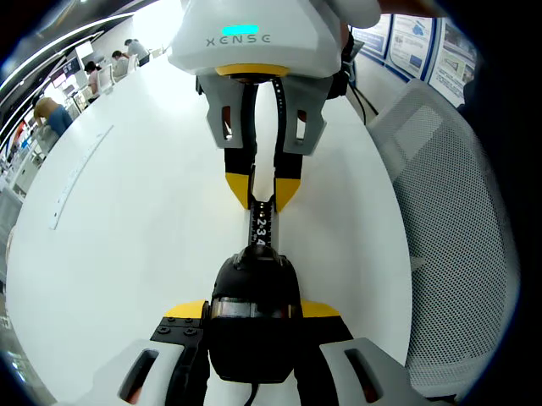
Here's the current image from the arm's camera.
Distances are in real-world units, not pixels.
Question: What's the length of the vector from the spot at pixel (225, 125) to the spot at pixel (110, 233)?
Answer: Roughly 20.6 centimetres

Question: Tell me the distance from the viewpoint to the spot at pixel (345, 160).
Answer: Roughly 22.2 centimetres

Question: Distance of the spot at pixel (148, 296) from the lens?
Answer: Roughly 14.6 centimetres

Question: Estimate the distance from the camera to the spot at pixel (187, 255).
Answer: Roughly 16.7 centimetres

